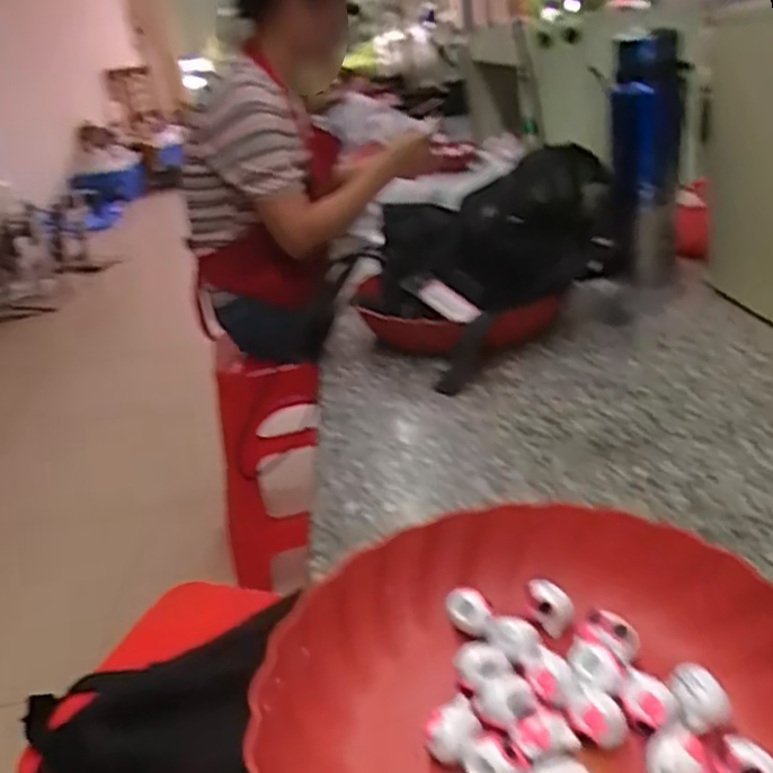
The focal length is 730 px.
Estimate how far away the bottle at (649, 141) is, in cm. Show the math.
Edge pixels: (652, 30), (637, 283)
Real size ≈ 27.8 cm
Size in the image = √((652 - 637)² + (283 - 30)²) = 253 px
Distance from the camera = focal length × real size / size in the image = 730 × 27.8 / 253 = 80.2 cm
